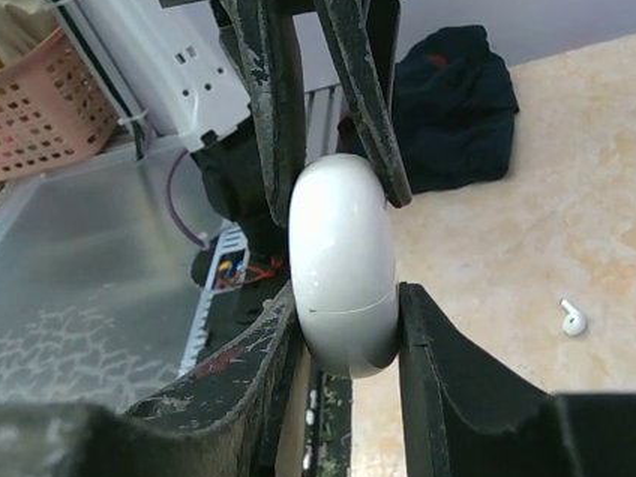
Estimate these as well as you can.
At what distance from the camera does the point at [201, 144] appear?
18.9 inches

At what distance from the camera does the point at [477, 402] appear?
2.9 inches

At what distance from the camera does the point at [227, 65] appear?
19.1 inches

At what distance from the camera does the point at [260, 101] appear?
4.9 inches

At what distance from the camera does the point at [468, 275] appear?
19.2 inches

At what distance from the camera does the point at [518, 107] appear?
24.3 inches

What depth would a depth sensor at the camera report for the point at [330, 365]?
4.7 inches

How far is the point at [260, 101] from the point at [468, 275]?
15.5 inches

